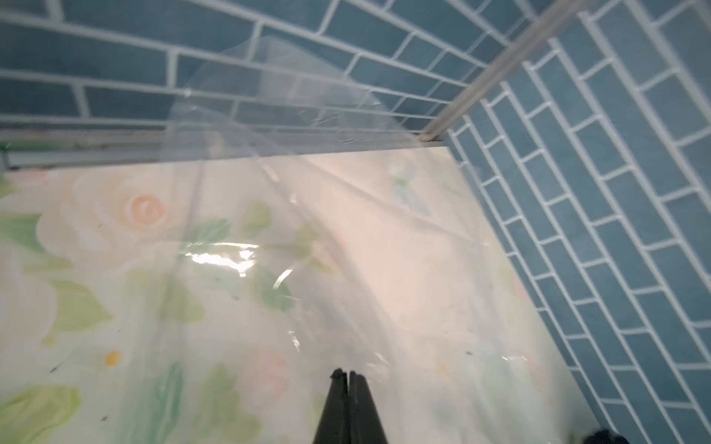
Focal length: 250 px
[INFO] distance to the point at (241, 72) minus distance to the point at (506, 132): -21.7 centimeters.
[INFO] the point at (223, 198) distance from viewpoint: 23.5 centimeters.
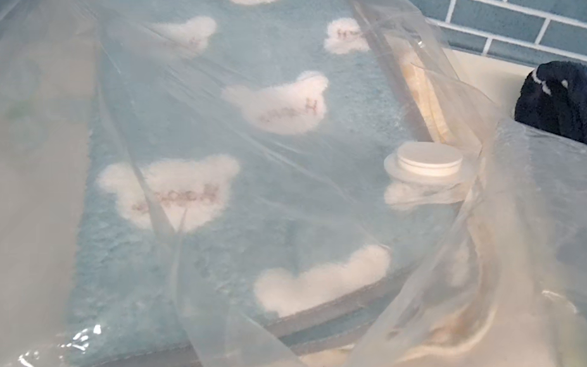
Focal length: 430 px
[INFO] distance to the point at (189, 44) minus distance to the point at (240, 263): 11.8 centimeters.
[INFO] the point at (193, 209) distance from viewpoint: 27.7 centimeters.
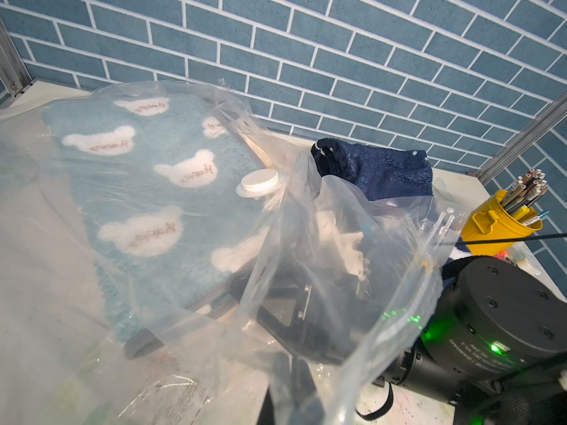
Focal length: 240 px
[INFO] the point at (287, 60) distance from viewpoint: 49.6 centimeters.
